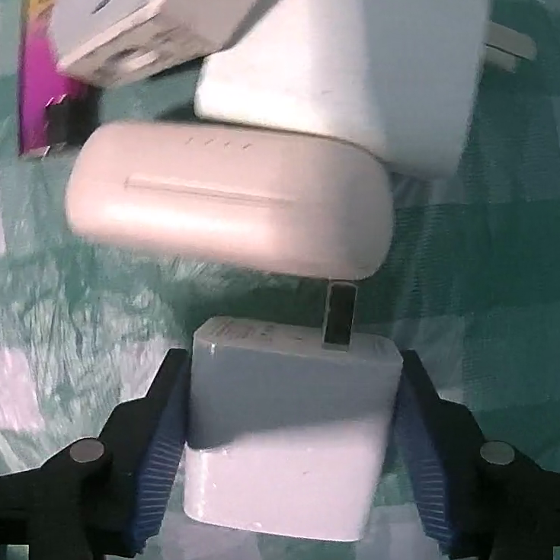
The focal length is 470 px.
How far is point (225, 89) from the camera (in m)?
0.089
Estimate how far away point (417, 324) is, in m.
0.115
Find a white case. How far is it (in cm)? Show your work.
Pixel: (225, 209)
Edge pixels: (222, 263), (240, 127)
Apparent span = sqrt((240 - 222)^2 + (263 - 127)^2) = 137 px
True span ≈ 2.6 cm
Depth = focal length * true span / apparent span = 470 * 2.6 / 137 = 8.9 cm
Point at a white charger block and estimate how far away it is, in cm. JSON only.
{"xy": [287, 430], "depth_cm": 9.9}
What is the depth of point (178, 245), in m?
0.089
